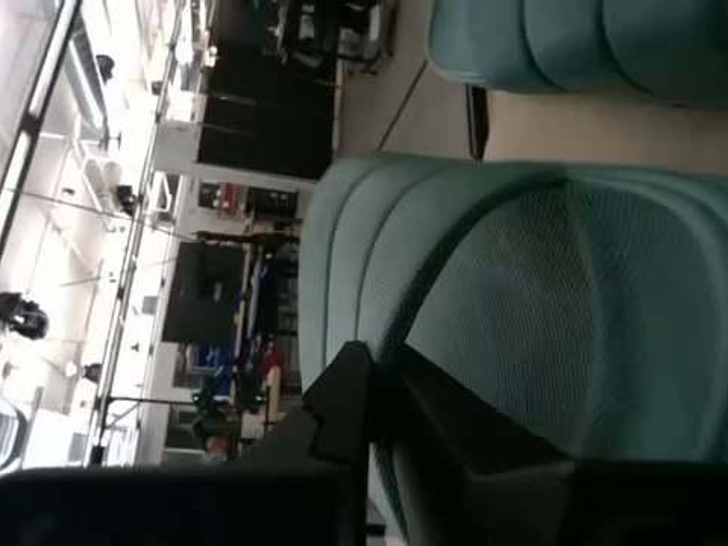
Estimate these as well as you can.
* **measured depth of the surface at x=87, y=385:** 451cm
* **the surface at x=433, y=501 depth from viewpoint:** 7cm
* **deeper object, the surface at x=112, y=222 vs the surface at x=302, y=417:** the surface at x=112, y=222
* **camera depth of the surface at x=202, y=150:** 502cm
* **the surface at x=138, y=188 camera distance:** 482cm
